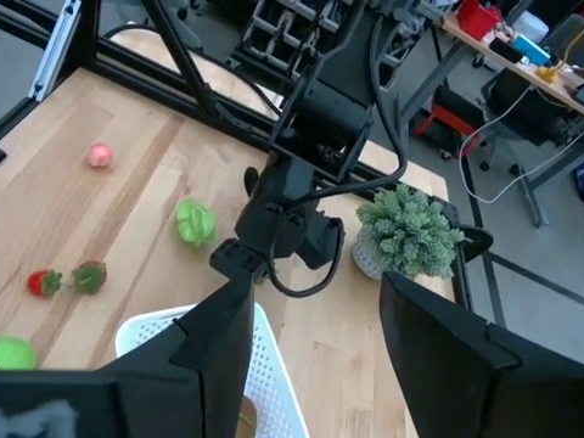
A scan reads the image's pixels row by row starting from the top. Which does it reach first, the green ball or the red strawberry at (x=45, y=280)? Return JSON.
=> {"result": "the red strawberry"}
Someone directly behind the camera, looking where it looks, wants to face the green ball. Should they turn left or right? Return JSON.
=> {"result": "left"}
Panning which way, left or right, would bring the red strawberry at (x=45, y=280) through the centre of the view before it exits? Return JSON.
=> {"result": "left"}
To line up the gripper with the red strawberry at (x=45, y=280), which way, left or right, should the red strawberry at (x=45, y=280) be moved in the camera's view? Return JSON.
=> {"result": "right"}
